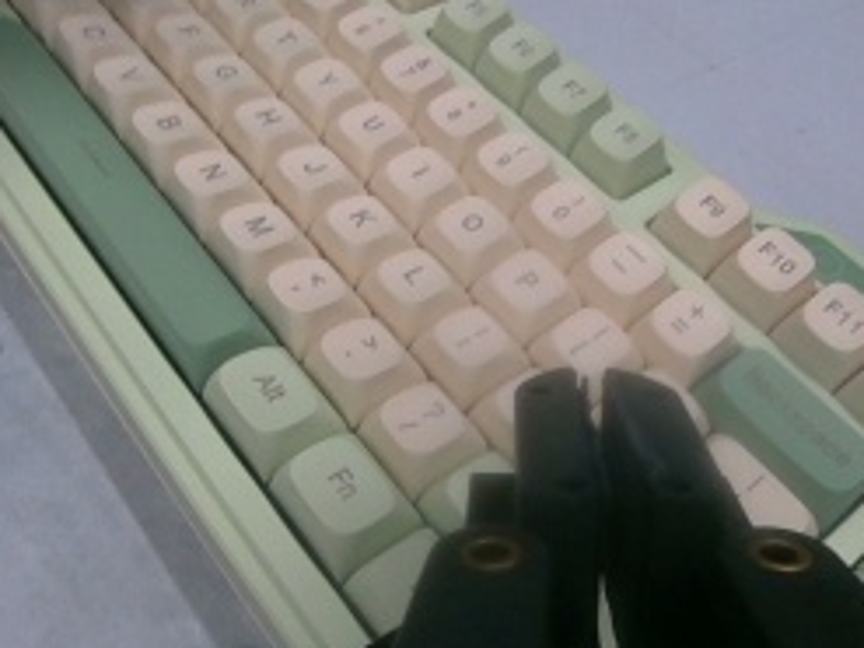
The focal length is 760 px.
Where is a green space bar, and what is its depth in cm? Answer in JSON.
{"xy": [204, 327], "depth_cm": 14.2}
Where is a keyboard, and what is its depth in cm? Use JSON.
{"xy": [344, 211], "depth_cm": 16.2}
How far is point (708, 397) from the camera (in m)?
0.15
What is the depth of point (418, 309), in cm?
15.2
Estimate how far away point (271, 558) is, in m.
0.13
